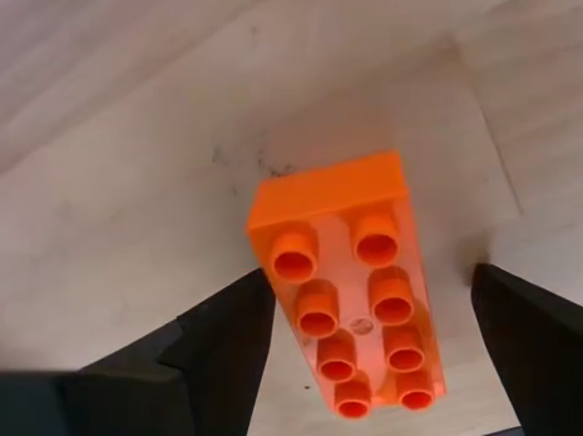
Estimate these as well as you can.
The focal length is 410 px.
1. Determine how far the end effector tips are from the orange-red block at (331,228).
1.4 inches
